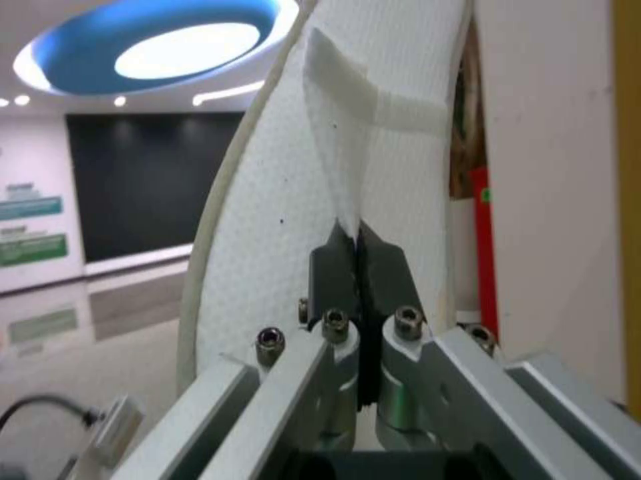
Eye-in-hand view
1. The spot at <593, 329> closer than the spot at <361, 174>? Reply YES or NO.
NO.
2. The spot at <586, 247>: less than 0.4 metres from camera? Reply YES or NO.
NO.
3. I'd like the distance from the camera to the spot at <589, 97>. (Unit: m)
0.786 metres.
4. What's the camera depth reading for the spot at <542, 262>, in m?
0.942 metres.
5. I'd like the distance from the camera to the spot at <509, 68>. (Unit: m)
0.952 metres.
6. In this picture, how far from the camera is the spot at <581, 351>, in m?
0.875 metres.
